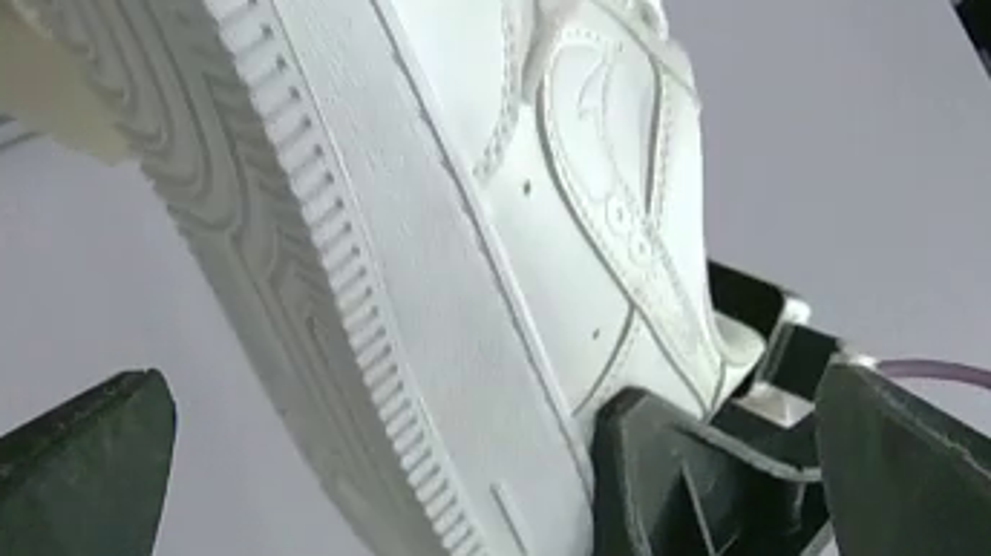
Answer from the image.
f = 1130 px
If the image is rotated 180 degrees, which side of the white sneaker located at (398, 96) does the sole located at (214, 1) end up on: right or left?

Right

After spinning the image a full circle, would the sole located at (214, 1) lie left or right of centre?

Left

